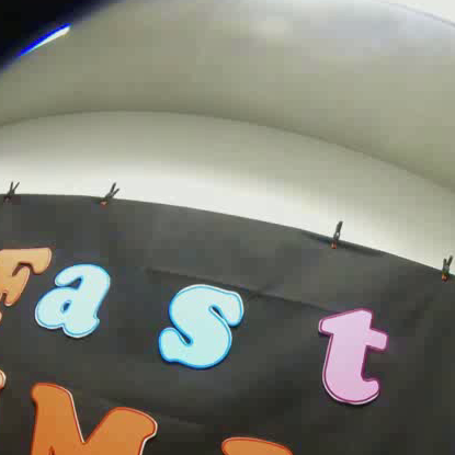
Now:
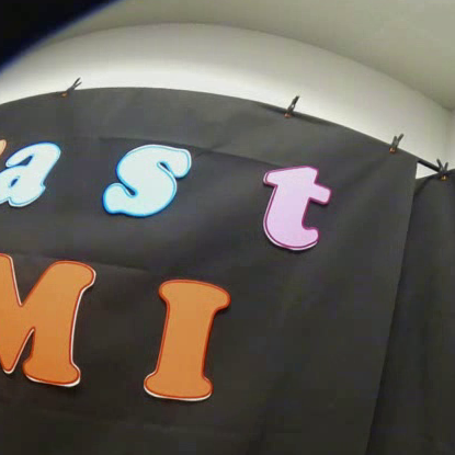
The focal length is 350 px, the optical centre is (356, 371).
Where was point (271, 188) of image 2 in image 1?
[327, 337]
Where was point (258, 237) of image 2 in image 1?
[318, 392]
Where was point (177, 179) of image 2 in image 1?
[231, 327]
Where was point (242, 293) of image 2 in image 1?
[306, 450]
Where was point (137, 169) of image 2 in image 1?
[190, 313]
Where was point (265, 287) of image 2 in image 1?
[328, 443]
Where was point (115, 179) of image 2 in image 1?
[169, 322]
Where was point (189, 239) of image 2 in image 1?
[248, 395]
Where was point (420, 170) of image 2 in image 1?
out of view
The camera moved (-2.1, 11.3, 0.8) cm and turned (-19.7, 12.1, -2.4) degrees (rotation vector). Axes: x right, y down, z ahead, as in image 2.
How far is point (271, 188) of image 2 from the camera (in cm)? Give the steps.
Same point in image 1: (327, 337)
Lens distortion: too large to triangulate
Depth by eye ≈ 65.2 cm
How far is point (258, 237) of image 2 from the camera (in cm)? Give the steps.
Same point in image 1: (318, 392)
Lens distortion: too large to triangulate
Depth by eye ≈ 66.7 cm
